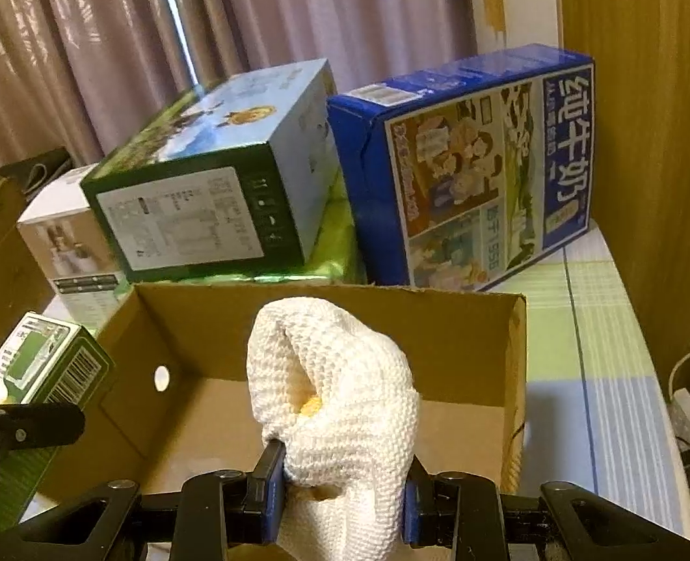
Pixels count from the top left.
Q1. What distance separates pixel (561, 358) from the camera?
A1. 427 mm

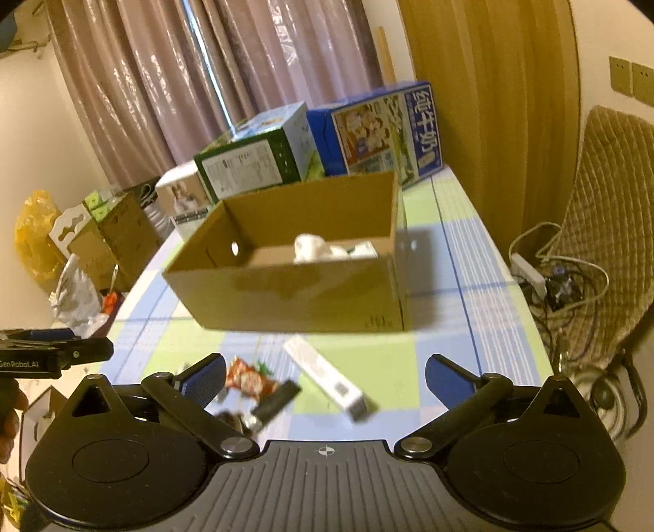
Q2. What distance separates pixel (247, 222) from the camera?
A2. 588 mm

